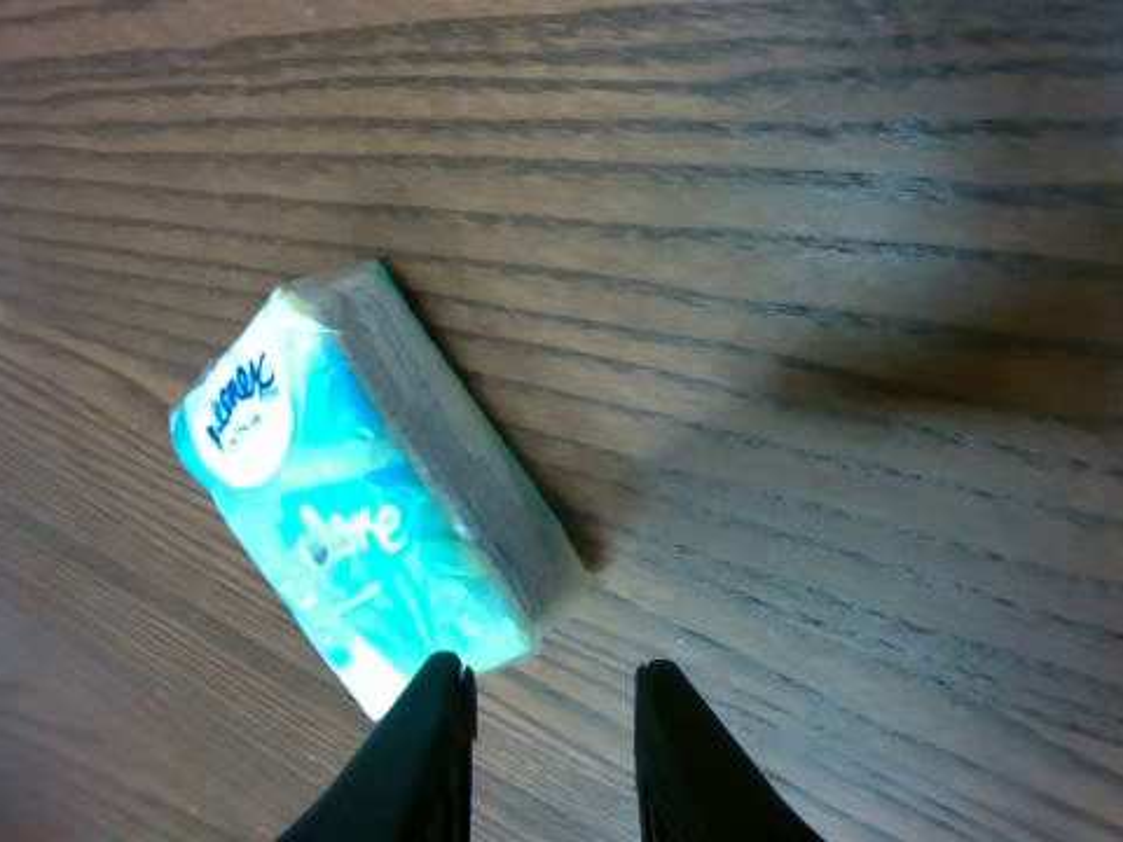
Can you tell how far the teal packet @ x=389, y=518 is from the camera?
Approximately 12.4 cm.
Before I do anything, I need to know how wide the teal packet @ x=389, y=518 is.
Approximately 7.0 cm.
